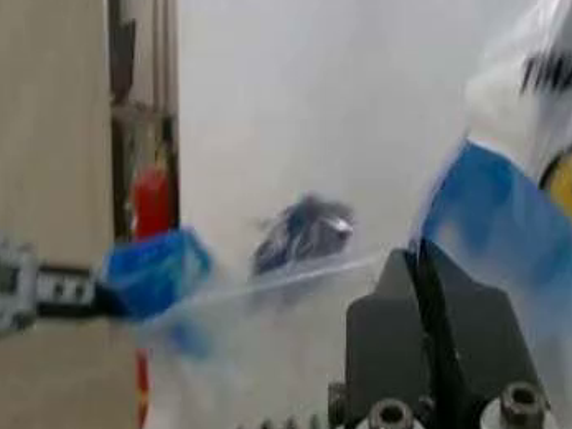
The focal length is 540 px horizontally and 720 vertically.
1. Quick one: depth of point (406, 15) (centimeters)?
59.7 cm
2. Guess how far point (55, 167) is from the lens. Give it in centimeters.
201.5 cm
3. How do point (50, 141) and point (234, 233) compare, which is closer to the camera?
Point (234, 233)
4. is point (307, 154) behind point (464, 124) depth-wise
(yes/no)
Yes
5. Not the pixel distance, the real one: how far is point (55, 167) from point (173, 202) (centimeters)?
111.1 cm
